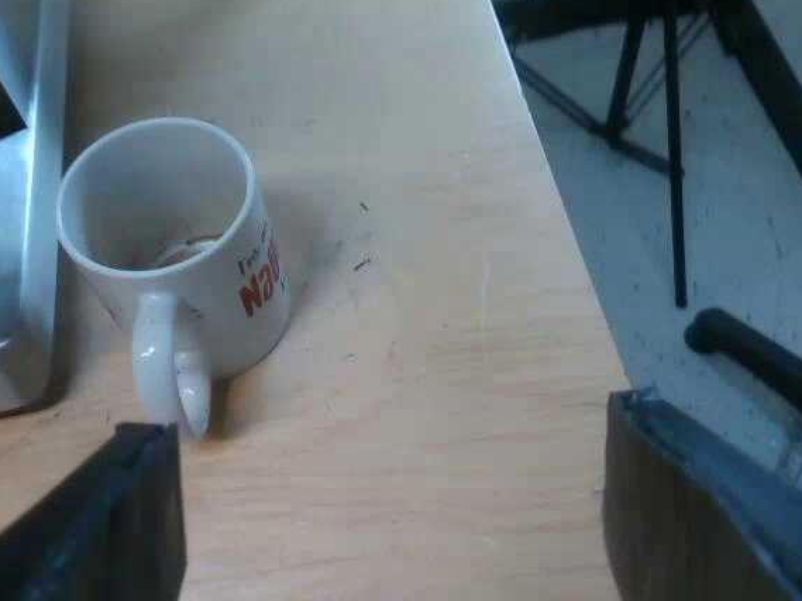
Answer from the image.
In reality, the white mug located at (165, 226) is 76 millimetres wide.
The longest measurement of the white mug located at (165, 226) is around 121 millimetres.
The distance between the lens and the handle located at (171, 378) is 331 millimetres.
